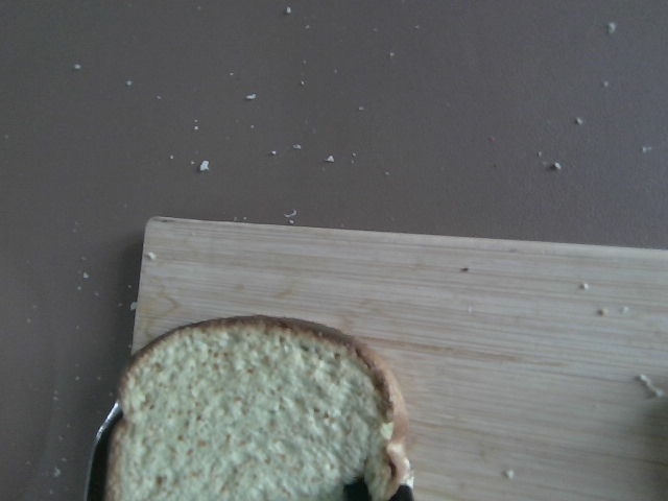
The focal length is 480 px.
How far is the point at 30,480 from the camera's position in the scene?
22.6 cm

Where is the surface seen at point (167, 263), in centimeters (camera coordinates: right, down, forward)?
(-6.9, 0.6, 19.7)

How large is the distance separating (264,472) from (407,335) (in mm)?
66

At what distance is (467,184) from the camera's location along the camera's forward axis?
187 mm

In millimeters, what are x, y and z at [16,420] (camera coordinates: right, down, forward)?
(-154, 83, 232)

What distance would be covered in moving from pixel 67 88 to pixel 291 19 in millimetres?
120

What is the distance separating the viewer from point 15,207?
0.243m

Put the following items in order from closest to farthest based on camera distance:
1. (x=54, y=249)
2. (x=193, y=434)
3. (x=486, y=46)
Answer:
(x=193, y=434), (x=486, y=46), (x=54, y=249)

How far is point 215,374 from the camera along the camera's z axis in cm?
16.7

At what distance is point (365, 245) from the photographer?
0.582 feet

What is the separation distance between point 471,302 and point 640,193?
73 mm

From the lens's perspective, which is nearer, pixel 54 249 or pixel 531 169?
pixel 531 169

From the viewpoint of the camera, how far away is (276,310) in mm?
183

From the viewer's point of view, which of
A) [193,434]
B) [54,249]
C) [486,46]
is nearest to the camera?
[193,434]

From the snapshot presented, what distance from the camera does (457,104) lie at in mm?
191

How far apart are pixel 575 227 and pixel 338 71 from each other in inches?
4.45

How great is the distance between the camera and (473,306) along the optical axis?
16.6 centimetres

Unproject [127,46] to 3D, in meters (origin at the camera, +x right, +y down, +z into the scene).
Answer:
(-0.101, -0.099, 0.234)

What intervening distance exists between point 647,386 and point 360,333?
9.3 cm

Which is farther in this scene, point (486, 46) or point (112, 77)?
point (112, 77)

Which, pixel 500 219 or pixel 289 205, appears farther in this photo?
pixel 289 205

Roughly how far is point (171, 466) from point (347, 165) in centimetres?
13.0

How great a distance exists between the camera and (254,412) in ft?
0.527
